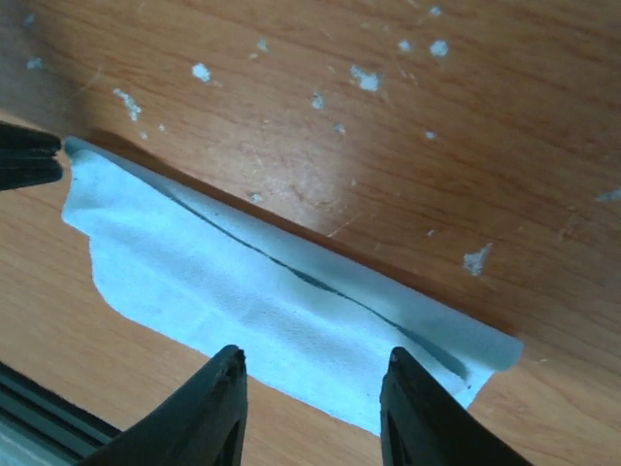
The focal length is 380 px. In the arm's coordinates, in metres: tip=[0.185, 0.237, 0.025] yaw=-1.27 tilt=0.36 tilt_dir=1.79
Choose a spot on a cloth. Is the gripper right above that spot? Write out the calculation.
Cloth: pixel (190, 267)
Where the gripper would land: (336, 319)
Gap right in the picture: about -0.046 m
Gap up in the picture: about 0.010 m
Picture right, in the arm's axes = (cos(yaw), sin(yaw)) = (cos(-1.27), sin(-1.27)) = (0.296, -0.955)
Picture up, in the arm's axes = (-sin(yaw), cos(yaw)) = (0.955, 0.296)
Move = gap right * picture right + gap up * picture up = -0.046 * (0.296, -0.955) + 0.010 * (0.955, 0.296) = (-0.004, 0.047) m
Target = tip + move = (0.185, 0.237) + (-0.004, 0.047) = (0.181, 0.284) m
Length of the move = sqrt((-0.004)^2 + 0.047^2) = 0.047 m
Lined up (within 0.02 m)? 0.047 >= 0.02, so no
